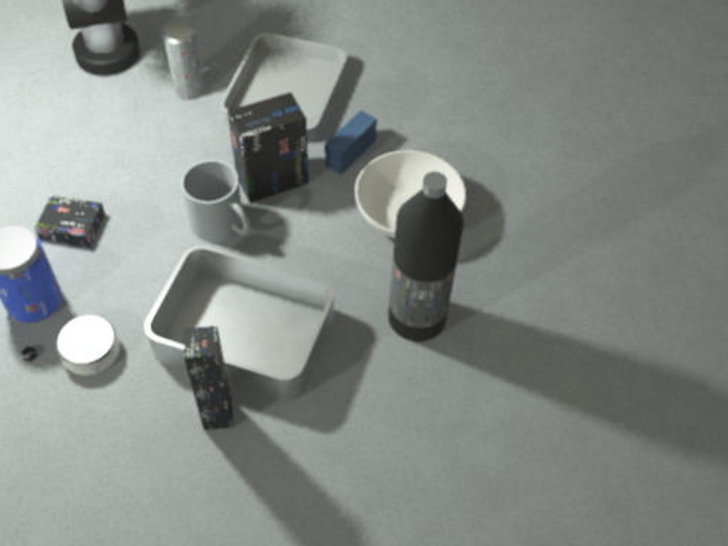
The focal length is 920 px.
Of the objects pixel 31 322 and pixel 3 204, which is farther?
pixel 3 204

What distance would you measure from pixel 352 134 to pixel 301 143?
4.61 inches

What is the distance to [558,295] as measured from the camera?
142.2 cm

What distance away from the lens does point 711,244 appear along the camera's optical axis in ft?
4.88

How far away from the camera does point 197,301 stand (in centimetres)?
139.6

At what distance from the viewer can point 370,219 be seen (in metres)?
1.43

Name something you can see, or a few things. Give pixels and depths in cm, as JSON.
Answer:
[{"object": "jar", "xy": [21, 273], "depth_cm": 127.5}, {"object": "bin", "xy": [247, 319], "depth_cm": 138.0}, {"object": "box", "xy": [269, 146], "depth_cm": 142.7}, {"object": "block", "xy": [350, 141], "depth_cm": 152.5}]

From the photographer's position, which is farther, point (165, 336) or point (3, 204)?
point (3, 204)

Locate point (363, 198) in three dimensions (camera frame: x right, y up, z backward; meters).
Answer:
(-0.001, 0.119, -1.488)

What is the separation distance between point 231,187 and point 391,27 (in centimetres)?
52.2

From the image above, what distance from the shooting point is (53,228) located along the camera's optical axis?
1437 millimetres

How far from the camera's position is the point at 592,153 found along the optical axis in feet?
5.23

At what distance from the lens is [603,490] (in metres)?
1.24

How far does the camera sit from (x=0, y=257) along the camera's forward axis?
1.27m

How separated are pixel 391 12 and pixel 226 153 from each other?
0.47m

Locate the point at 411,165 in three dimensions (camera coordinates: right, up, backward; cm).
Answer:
(7.9, 17.8, -152.8)

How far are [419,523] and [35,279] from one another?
630 mm
